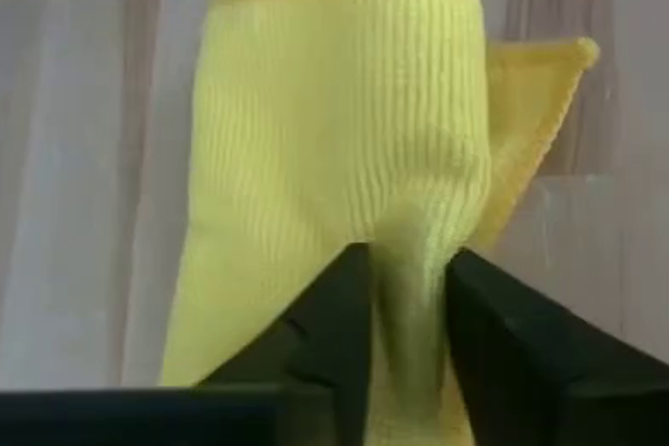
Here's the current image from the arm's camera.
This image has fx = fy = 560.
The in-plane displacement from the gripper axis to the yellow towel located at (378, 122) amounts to 8 mm left and 27 mm up.
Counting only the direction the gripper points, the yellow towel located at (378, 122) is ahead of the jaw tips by 9 mm.
